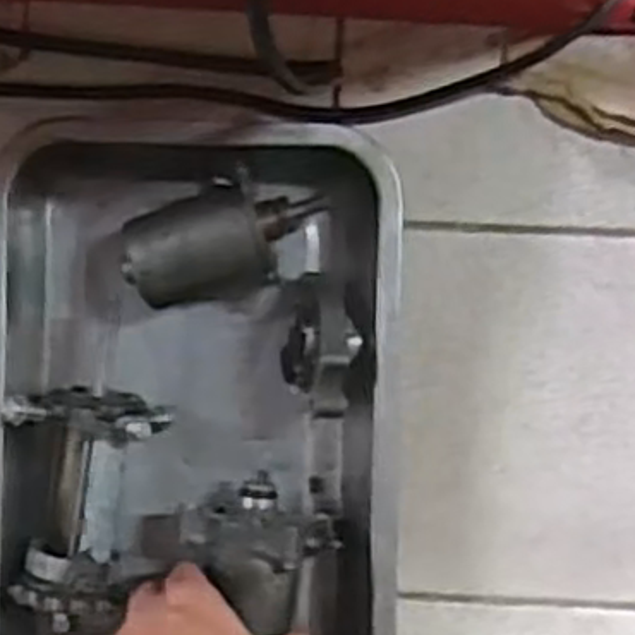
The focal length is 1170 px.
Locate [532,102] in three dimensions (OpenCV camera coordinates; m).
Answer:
(0.117, -0.117, 0.650)

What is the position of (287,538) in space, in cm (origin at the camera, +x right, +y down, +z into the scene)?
(-1.5, 11.0, 58.5)

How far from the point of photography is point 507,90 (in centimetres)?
64.9

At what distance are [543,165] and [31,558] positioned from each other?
341 mm

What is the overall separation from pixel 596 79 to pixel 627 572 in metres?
0.266

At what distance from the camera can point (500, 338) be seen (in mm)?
643

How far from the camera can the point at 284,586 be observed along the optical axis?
0.582 metres

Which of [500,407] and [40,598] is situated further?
[500,407]

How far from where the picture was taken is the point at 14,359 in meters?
0.605

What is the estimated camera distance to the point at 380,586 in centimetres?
59.9

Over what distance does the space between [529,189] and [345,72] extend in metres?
0.118

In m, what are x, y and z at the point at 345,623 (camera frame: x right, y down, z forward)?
(0.015, 0.163, 0.623)

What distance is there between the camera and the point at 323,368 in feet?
1.899

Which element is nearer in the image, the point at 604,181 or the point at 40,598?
the point at 40,598

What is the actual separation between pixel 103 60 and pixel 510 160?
0.232 m

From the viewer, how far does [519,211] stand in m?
0.644

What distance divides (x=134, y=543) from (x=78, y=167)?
8.19 inches

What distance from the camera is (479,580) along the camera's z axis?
641mm

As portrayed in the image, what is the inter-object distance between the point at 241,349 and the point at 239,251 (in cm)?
7.5

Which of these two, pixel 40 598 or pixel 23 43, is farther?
pixel 23 43

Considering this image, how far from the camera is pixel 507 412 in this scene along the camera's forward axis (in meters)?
0.642
